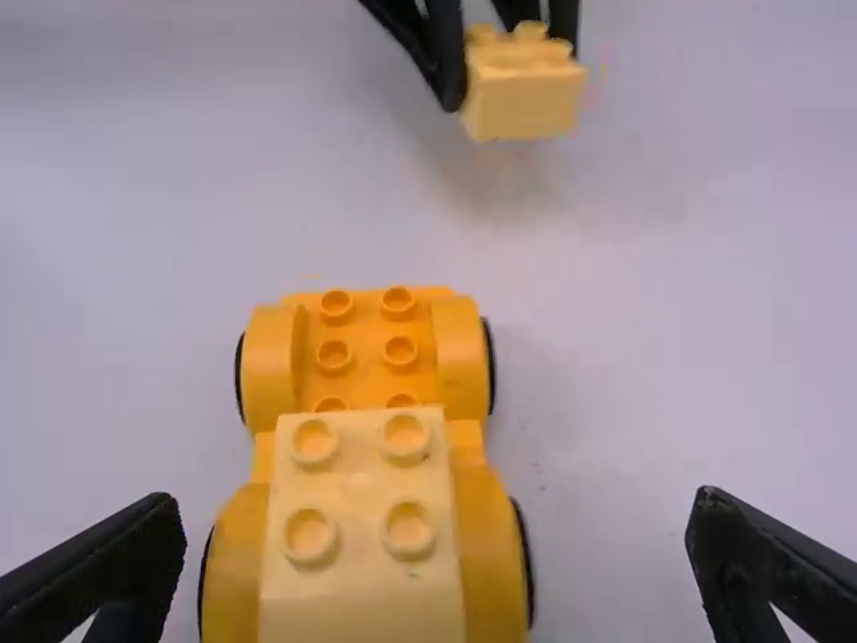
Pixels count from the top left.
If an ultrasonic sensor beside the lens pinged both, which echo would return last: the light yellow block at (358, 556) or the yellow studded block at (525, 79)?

The yellow studded block

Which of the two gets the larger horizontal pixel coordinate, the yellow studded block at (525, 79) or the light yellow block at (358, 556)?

The yellow studded block

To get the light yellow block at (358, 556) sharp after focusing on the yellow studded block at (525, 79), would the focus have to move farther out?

No

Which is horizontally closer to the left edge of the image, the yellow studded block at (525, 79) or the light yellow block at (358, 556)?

The light yellow block

